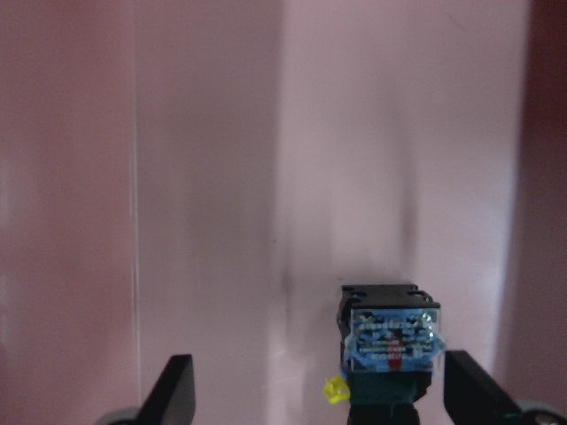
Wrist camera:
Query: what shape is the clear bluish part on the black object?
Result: it's roughly rectangular.
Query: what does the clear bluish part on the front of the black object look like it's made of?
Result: it looks like clear, shiny plastic.
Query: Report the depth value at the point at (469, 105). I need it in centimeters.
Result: 16.1
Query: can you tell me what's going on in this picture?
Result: a small black object with a clear bluish front and a bit of yellow beside it sits between two dark gripper fingertips, over a pale pinkish surface.
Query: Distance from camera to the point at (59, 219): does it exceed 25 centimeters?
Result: no
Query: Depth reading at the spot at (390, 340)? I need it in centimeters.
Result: 14.5
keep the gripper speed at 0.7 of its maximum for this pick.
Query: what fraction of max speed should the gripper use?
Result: 0.7 of its maximum
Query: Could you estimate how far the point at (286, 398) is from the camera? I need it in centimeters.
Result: 18.0
